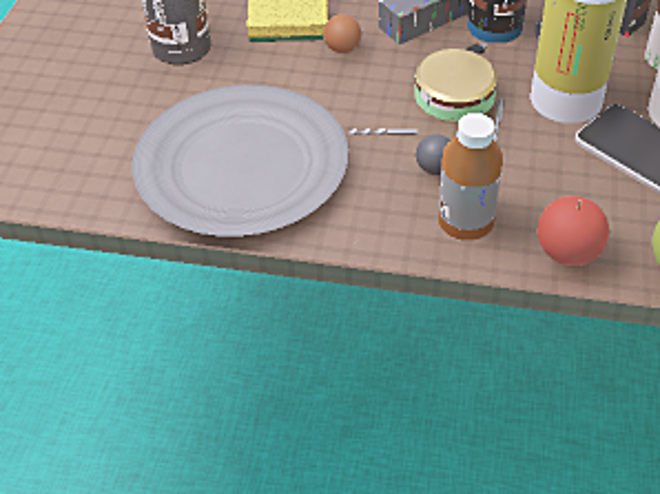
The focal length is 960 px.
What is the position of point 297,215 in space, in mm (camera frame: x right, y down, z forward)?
(-29, -29, 881)

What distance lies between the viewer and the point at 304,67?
1043 mm

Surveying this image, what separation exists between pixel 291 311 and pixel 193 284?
0.179m

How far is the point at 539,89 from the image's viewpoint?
0.968 m

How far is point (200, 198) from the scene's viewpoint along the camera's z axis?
91.6 cm

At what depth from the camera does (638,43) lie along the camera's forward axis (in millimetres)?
1055

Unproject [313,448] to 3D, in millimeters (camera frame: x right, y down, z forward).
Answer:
(-24, 299, 1458)

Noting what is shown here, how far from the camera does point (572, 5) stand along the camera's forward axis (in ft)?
2.846

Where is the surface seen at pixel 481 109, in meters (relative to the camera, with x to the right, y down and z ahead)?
(0.156, -0.141, 0.971)

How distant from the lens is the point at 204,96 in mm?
992

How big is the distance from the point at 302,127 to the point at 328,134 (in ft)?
0.104

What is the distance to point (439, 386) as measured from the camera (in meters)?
1.518

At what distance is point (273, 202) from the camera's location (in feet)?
2.977

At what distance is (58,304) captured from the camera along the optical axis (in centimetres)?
164.7
